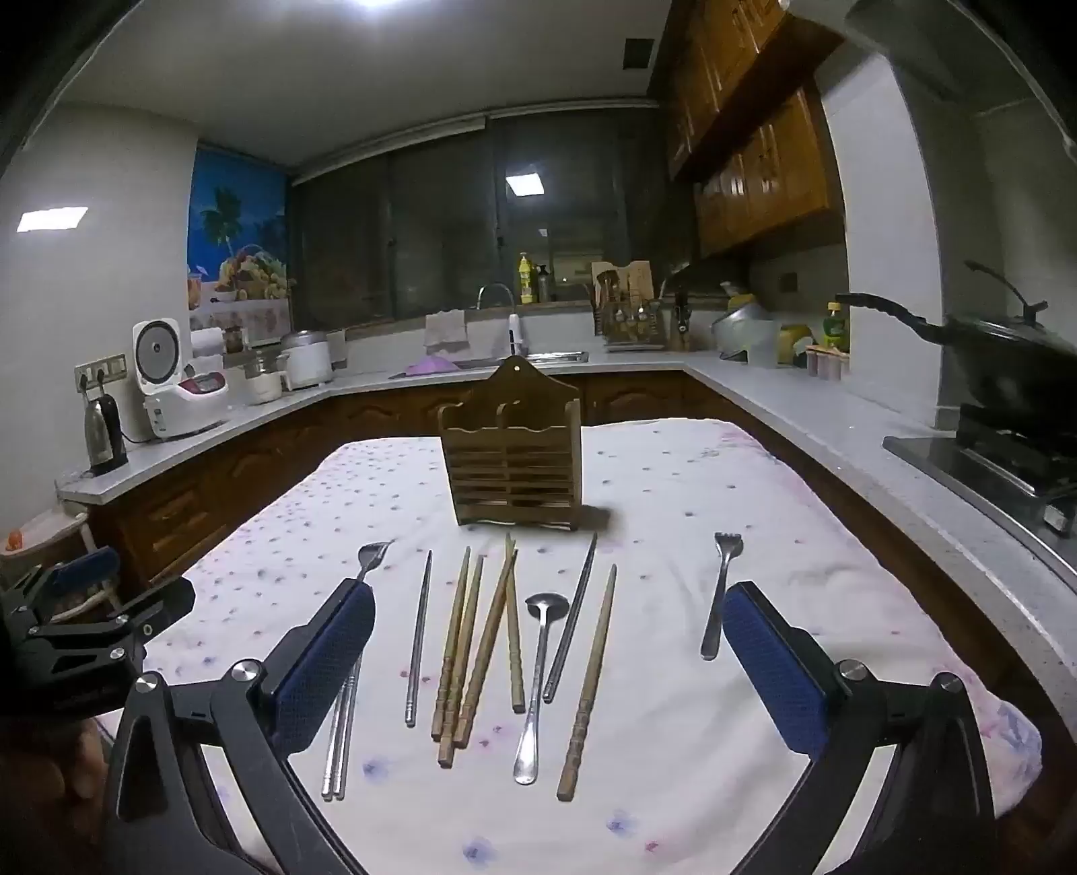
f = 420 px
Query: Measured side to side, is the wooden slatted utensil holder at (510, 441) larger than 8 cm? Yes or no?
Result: yes
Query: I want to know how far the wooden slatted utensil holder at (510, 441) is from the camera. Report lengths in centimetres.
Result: approx. 43.5 cm
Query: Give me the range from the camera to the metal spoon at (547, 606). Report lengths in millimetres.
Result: approx. 332 mm
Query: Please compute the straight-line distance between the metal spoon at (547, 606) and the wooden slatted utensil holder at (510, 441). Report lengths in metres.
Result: approx. 0.179 m
